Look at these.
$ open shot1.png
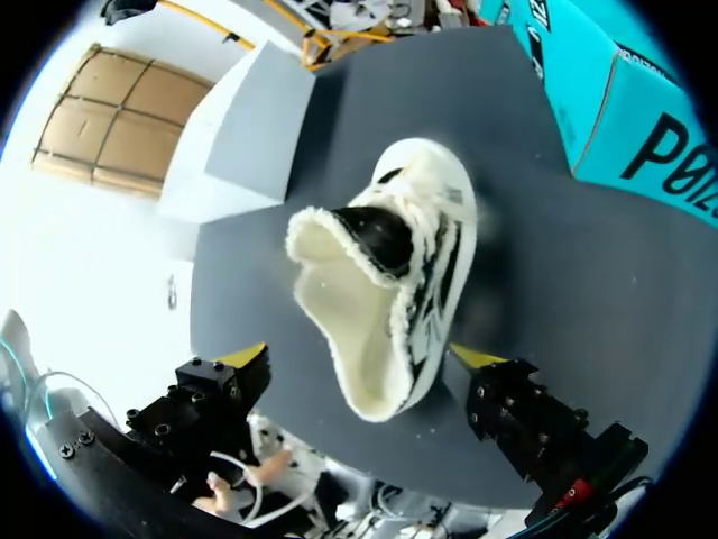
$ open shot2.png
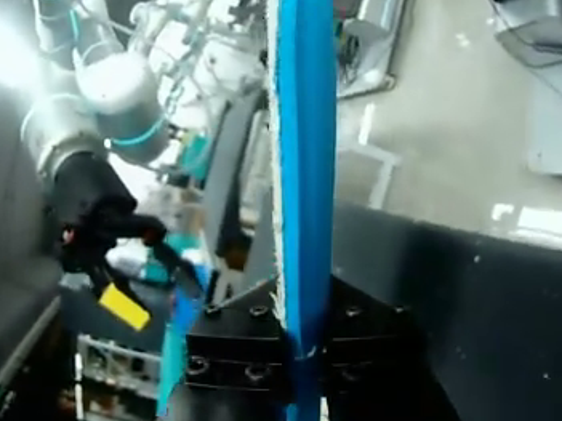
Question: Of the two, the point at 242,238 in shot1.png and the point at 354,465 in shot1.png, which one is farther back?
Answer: the point at 242,238 in shot1.png

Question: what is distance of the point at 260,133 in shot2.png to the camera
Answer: 129.2 centimeters

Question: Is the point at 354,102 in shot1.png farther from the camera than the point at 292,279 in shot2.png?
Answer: yep

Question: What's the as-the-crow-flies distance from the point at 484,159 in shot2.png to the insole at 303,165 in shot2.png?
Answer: 116.0 centimeters

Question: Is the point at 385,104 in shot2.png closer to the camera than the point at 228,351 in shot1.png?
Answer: nope

